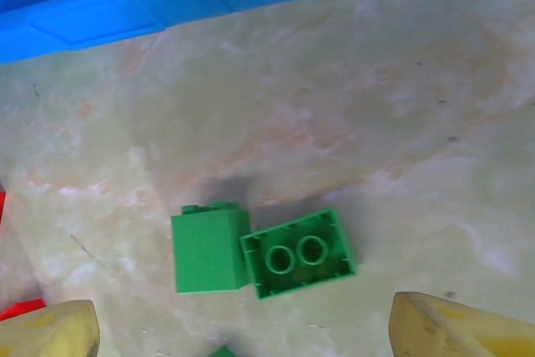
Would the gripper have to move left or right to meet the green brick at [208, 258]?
left

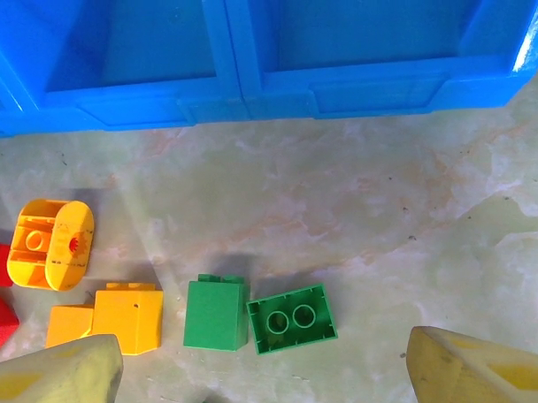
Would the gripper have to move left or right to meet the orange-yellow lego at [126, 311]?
left

